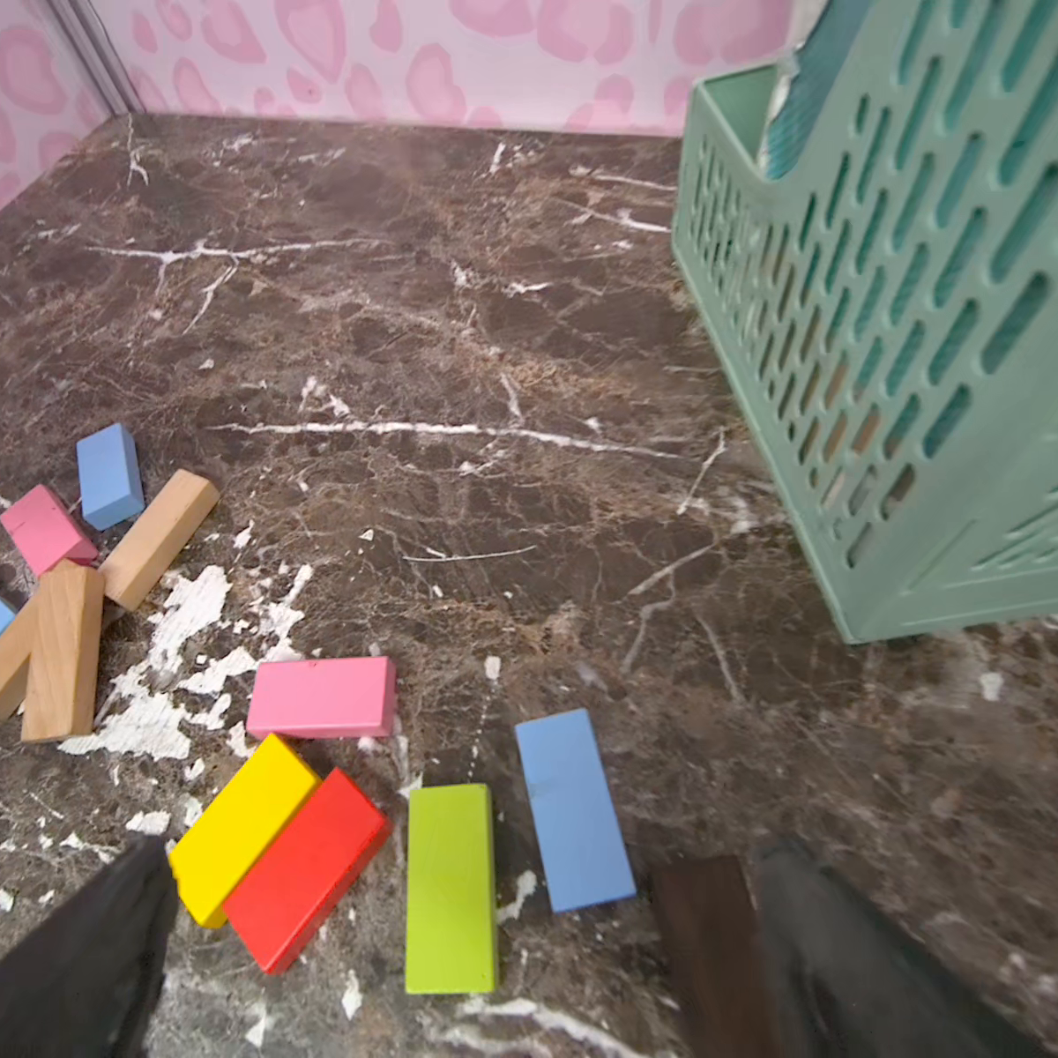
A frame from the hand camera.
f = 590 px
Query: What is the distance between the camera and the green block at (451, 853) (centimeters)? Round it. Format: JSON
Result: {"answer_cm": 21}
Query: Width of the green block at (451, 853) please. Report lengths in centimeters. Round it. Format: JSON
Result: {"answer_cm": 3}
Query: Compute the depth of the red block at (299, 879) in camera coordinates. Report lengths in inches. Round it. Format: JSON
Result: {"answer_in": 9}
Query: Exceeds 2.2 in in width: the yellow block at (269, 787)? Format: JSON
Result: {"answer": false}
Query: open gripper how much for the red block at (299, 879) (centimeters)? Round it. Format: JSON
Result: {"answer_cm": 3}
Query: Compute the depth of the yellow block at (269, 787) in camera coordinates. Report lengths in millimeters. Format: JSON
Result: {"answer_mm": 239}
